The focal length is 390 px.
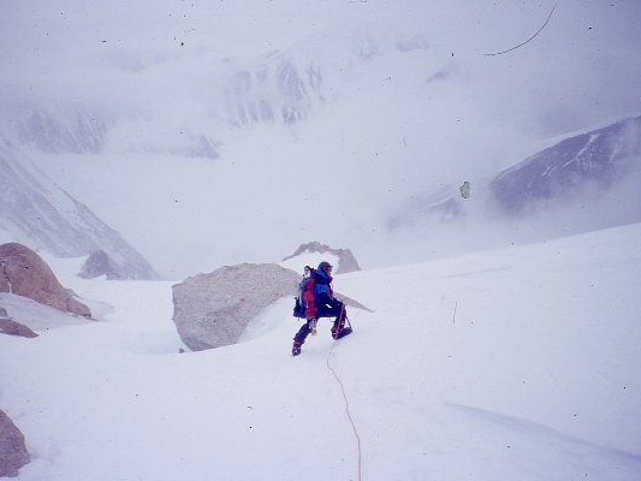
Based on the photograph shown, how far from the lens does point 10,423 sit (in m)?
5.80

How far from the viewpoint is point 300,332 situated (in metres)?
8.58

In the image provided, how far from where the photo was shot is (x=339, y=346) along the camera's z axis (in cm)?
858

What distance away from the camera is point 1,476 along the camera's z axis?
504cm

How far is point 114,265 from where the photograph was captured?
61.6m

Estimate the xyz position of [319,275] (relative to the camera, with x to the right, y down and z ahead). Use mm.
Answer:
(-30, 764, 8477)

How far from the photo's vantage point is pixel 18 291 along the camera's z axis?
17.6m

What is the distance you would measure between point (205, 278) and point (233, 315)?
343 centimetres

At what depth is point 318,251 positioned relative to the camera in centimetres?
4206

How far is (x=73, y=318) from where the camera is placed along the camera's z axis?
18465 mm

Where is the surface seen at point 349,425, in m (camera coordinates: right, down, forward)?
(0.42, 2.73, 5.82)

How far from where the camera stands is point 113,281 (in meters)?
39.9

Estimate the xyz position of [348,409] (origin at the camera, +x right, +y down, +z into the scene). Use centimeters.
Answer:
(43, 265, 617)

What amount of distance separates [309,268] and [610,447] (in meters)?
5.39

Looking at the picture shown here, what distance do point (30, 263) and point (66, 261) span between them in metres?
41.7

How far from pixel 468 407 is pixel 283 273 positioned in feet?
39.9

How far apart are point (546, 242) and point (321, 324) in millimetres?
12842

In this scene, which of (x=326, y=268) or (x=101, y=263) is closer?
(x=326, y=268)

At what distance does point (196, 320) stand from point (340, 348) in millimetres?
7560
